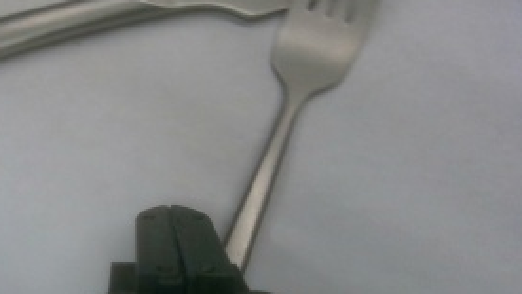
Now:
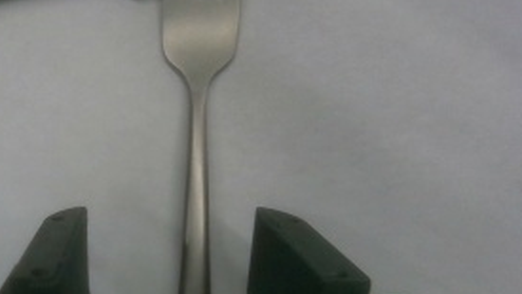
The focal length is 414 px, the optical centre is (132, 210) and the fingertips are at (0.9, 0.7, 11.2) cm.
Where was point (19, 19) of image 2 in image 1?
[127, 47]
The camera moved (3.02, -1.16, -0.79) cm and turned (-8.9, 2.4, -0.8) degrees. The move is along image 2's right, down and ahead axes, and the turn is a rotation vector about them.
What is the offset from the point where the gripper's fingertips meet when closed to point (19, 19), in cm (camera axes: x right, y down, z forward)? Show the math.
Match in image 1: (127, 47)
Lens distortion: small
Corrected for the turn = (127, 47) rotated by (8.9, -2.4, 0.8) degrees = (111, -33)
Disparity in x = 111 - 19 = 92 px
Pixels from centre = 111 - 132 = -21 px
Depth = (focal length * move right - pixels from centre * move ahead) / disparity = (414 * 3.02 - (-21) * (-0.79)) / 92 = (1250.28 - 16.59) / 92 = 1233.69 / 92 = 13.4 cm
Right of the camera = (x - centre x) * depth / focal length = (19 - 132) * 13.4 / 414 = -3.7 cm
Down from the camera = (y - centre y) * depth / focal length = (19 - 210) * 13.4 / 414 = -6.2 cm
Offset = (right, down, depth) - fingertips = (-3.7, -6.2, 13.4) - (0.9, 0.7, 11.2) = (-4.6, -6.9, 2.2) cm
Would the fingertips close on that exact spot? no
